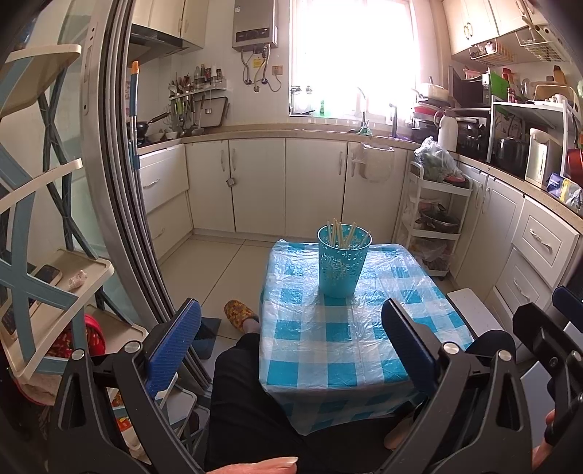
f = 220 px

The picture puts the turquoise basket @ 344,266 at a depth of 0.489 metres.
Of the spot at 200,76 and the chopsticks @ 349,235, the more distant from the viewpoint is the spot at 200,76.
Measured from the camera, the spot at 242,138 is 1.264 metres away.
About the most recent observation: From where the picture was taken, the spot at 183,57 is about 1.398 metres away.
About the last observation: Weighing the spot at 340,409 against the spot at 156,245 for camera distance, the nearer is the spot at 340,409.
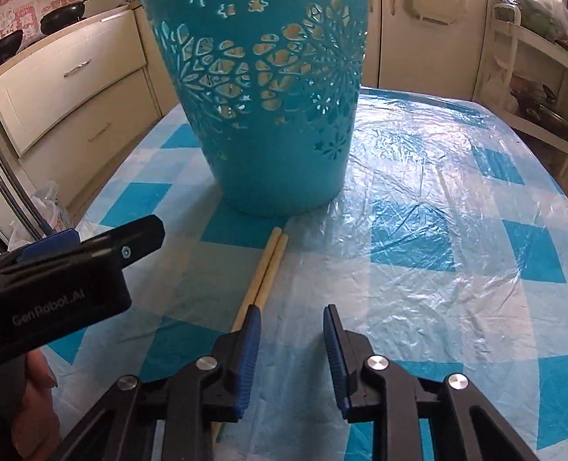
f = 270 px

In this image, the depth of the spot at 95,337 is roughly 0.125 metres.
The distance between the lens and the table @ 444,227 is 0.157 metres.
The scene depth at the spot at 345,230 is 0.164 metres.
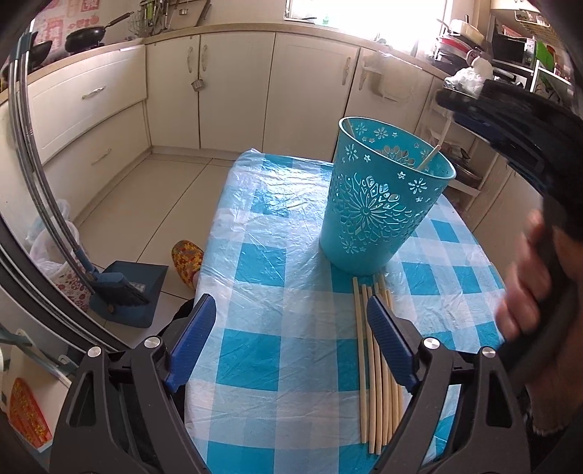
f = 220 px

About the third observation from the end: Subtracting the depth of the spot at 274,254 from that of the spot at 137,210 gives -0.347 metres.
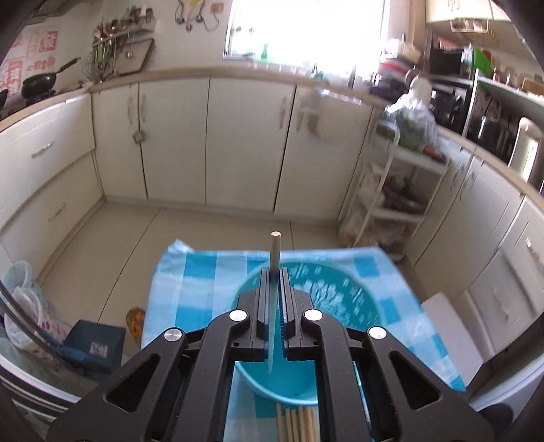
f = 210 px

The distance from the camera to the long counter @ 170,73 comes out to 0.675 metres.
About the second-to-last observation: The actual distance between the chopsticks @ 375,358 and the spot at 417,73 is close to 0.962 metres.
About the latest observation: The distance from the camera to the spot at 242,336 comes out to 0.070 metres.
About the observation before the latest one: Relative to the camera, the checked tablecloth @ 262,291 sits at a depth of 0.234 metres.
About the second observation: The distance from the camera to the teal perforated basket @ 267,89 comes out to 0.106 metres.
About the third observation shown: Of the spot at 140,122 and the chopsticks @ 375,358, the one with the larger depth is the spot at 140,122.
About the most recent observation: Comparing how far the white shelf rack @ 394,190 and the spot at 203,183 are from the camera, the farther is the spot at 203,183.
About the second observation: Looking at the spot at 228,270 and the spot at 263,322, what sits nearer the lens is the spot at 263,322.
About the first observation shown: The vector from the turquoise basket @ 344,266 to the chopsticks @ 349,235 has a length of 0.104 metres.
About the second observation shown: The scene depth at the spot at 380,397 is 0.060 metres.
